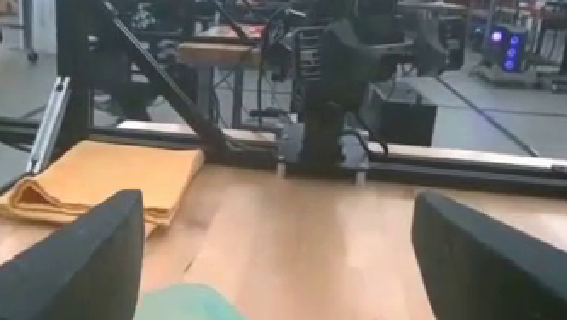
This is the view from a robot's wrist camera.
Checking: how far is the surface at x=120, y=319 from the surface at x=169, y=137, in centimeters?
about 71.6 cm
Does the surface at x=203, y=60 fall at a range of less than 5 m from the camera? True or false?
true
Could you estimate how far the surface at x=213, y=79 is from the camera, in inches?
about 82.9 in
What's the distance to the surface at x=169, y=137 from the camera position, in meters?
about 0.799 m
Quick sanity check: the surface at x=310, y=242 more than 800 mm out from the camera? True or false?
false
